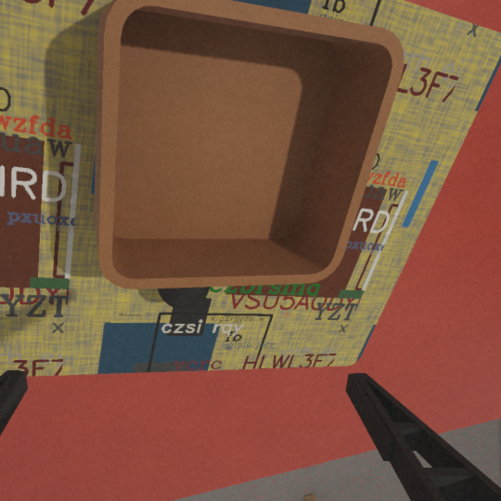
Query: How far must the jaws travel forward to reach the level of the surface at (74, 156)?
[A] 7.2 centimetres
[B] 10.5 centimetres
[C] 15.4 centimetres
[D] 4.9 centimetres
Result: C
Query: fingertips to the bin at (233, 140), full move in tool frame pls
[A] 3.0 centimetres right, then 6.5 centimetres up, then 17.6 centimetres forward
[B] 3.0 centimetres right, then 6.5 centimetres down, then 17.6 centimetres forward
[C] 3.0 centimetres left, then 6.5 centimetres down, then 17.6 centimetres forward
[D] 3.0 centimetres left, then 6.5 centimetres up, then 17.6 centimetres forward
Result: A
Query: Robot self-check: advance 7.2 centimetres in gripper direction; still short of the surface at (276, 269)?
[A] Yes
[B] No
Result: A
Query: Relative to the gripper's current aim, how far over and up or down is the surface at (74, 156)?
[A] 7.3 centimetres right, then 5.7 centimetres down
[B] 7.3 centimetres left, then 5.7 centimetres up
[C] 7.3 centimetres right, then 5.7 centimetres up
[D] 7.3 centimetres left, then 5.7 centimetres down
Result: B
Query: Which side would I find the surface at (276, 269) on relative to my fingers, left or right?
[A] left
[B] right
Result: B
